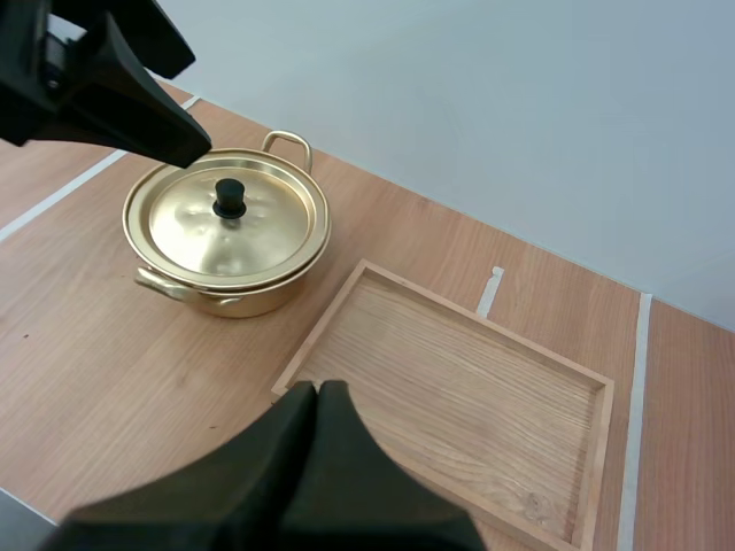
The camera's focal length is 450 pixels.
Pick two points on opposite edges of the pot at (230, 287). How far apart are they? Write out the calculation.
Actual size: about 16.0 cm
Opposite edges: (142, 260), (327, 205)
Size in the image = sqrt((327 - 142)^2 + (260 - 205)^2) = 193 px
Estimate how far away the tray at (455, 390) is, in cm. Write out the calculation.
Actual size: about 25.7 cm
Opposite edges: (308, 337), (600, 482)
Size in the image = sqrt((600 - 308)^2 + (482 - 337)^2) = 326 px
Depth = focal length * actual size / size in the image = 450 * 25.7 / 326 = 35.5 cm
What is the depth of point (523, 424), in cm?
37.6
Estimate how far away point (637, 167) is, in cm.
40.2
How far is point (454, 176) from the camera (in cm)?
50.1
